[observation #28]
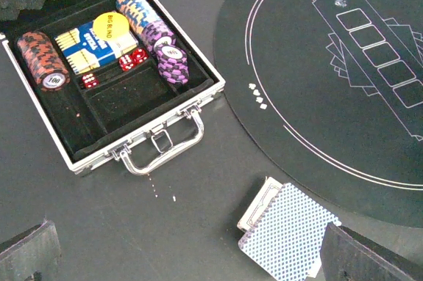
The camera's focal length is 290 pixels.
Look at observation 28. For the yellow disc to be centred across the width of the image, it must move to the right.
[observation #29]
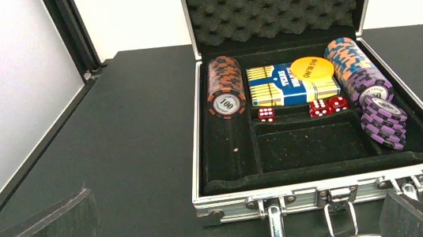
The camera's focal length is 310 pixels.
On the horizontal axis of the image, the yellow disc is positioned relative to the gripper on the right.
